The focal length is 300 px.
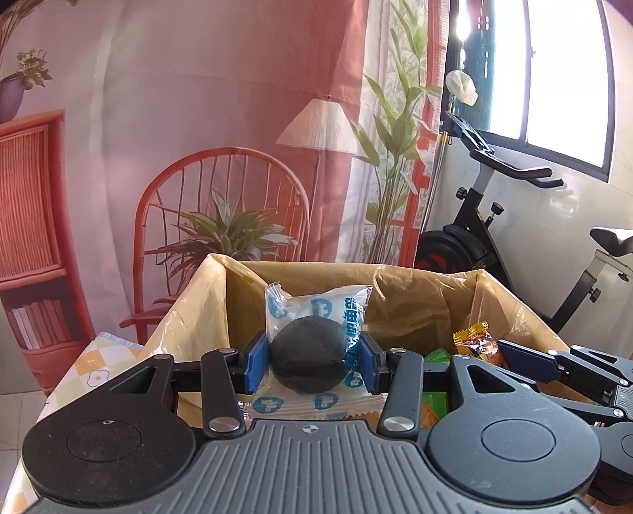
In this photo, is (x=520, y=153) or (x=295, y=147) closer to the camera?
(x=295, y=147)

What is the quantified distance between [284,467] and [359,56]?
0.789 meters

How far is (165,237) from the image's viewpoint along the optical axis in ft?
1.733

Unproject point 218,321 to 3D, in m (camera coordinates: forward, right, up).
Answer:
(0.254, -0.083, -0.048)

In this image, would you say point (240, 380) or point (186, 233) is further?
point (186, 233)

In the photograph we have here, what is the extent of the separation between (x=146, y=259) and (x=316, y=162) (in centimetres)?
43.0

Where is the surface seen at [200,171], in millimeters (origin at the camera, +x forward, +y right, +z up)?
(514, -209, 182)

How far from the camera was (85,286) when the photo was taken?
449 millimetres

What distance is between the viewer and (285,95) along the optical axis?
0.541m

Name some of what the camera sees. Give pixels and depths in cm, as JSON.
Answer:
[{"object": "open cardboard box", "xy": [400, 289], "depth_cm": 29.6}, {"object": "round black cake", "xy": [309, 352], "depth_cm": 13.6}, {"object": "checked tablecloth", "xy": [99, 364], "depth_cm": 37.2}, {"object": "exercise bike", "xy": [472, 220], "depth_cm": 107.0}]

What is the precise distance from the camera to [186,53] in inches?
15.47

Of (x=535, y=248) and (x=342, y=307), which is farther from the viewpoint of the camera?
(x=535, y=248)

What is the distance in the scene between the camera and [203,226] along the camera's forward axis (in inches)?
22.26

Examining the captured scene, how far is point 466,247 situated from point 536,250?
0.361 m

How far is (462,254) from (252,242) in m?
0.877

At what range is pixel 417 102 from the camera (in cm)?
76.0

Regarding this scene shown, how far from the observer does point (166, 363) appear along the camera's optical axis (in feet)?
0.288

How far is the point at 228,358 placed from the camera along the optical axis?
0.328 ft
